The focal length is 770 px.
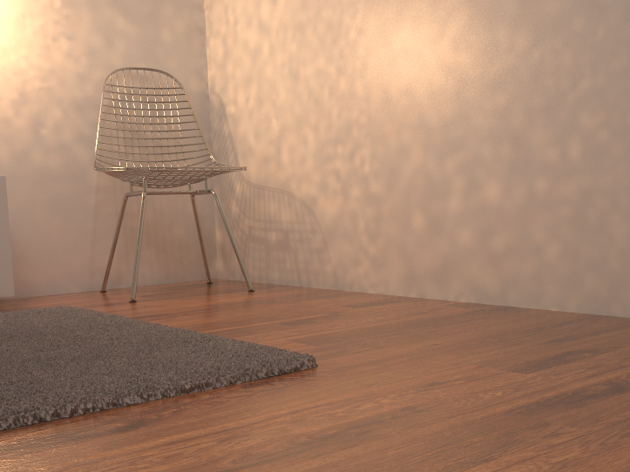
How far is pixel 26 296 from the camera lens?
9.76 ft

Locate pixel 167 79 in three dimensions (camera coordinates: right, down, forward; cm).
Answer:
(-63, -66, 335)

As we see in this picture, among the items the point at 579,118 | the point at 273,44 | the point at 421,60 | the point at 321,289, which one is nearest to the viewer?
the point at 579,118

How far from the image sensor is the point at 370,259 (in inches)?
106

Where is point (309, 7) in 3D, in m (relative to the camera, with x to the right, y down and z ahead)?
(-0.02, -0.83, 2.88)

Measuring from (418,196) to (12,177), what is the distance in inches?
60.9

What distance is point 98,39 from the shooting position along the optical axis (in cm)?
316

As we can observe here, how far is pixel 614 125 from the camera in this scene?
195 centimetres

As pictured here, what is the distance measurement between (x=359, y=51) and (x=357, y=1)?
168 millimetres

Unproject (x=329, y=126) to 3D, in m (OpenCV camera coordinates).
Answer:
(0.05, -0.40, 2.83)

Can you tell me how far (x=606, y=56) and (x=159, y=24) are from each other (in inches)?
78.6

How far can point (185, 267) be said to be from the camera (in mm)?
3398

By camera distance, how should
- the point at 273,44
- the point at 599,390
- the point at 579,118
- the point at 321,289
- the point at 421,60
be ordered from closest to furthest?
the point at 599,390, the point at 579,118, the point at 421,60, the point at 321,289, the point at 273,44

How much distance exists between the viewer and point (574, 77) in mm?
2032

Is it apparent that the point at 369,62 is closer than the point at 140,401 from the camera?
No

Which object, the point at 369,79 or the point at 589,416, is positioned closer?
the point at 589,416

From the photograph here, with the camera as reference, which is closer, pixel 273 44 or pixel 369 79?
pixel 369 79

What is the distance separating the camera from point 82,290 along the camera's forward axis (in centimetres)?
311

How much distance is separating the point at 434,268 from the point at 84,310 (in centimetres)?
109

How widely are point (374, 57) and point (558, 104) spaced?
0.75 meters

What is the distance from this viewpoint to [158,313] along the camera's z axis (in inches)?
92.0

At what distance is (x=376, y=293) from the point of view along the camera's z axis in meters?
2.67

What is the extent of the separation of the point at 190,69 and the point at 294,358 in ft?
7.34
